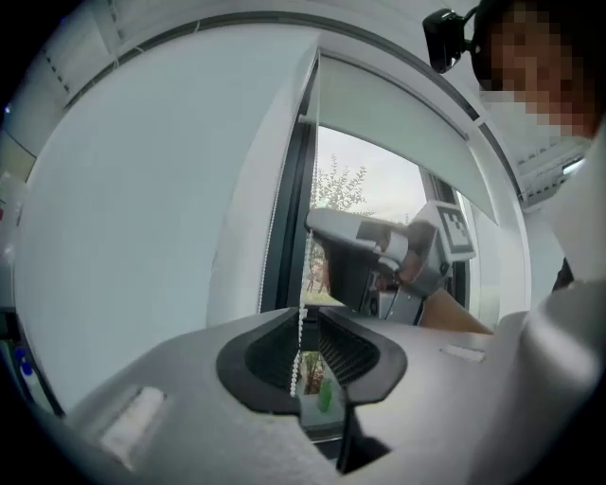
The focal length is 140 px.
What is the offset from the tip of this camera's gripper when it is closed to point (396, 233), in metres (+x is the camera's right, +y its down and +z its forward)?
(0.078, -0.060, 0.010)

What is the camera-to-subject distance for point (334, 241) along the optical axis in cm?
13.2

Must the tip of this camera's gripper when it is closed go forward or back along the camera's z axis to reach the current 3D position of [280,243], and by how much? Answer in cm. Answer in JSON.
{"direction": "forward", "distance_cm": 18.6}

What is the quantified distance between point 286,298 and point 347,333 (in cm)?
26.0

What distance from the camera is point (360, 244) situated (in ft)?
0.40

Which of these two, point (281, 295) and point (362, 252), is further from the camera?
point (281, 295)

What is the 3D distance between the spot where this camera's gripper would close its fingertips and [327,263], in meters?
0.06

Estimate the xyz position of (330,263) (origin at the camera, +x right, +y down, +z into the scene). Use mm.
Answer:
(30, 26, 157)

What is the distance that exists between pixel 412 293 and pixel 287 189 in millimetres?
304

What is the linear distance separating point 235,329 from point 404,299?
0.14 m

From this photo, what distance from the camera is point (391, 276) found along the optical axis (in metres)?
0.12

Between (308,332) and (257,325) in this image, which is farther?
(308,332)

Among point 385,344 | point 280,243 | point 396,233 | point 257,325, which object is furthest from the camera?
point 280,243

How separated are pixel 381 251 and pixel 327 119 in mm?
413

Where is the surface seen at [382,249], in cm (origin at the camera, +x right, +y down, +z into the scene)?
(6.9, 0.8, 11.8)

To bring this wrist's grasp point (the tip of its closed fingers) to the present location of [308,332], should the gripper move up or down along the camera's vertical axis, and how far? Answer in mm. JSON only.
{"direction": "down", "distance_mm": 166}

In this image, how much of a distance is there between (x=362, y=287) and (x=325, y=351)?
79 mm

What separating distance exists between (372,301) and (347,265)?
0.152 feet

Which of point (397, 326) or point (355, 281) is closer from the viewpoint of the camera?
point (397, 326)

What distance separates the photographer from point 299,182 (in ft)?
1.23

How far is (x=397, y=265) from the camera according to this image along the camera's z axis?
0.389 ft

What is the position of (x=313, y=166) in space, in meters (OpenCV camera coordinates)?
(0.029, -0.222, 0.399)

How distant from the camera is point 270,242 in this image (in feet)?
0.94

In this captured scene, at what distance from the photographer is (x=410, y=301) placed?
11.4 centimetres

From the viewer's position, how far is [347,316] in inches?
3.45

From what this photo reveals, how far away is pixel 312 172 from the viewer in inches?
15.46

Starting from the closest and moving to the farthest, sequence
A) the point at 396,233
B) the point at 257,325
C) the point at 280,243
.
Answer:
the point at 257,325, the point at 396,233, the point at 280,243
